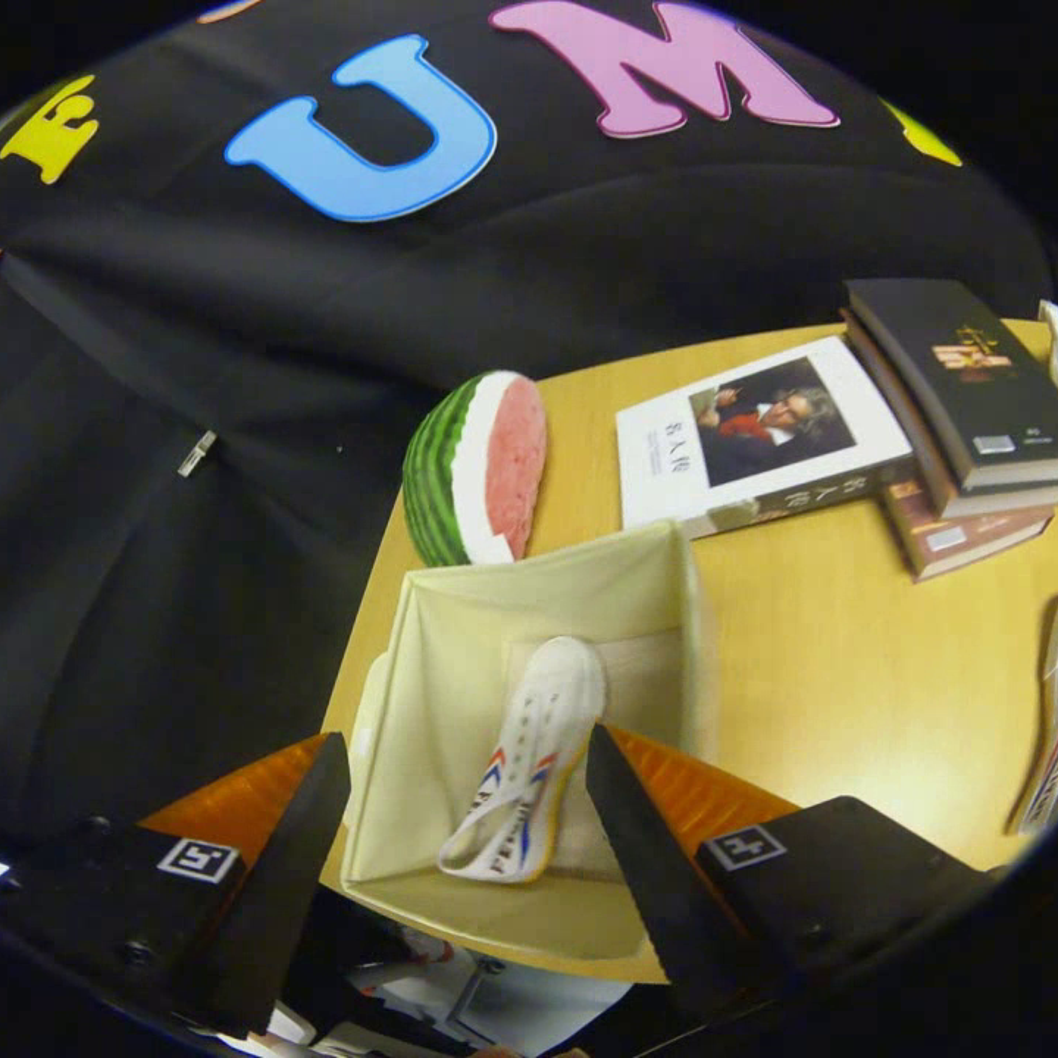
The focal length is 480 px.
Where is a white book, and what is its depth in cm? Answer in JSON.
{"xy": [763, 441], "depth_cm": 35.3}
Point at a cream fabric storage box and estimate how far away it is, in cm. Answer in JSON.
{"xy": [454, 617], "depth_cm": 37.6}
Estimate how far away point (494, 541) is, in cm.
46.0
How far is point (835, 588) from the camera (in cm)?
30.8
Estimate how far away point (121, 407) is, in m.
0.711
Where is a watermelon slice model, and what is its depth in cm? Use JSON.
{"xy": [476, 470], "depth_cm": 46.1}
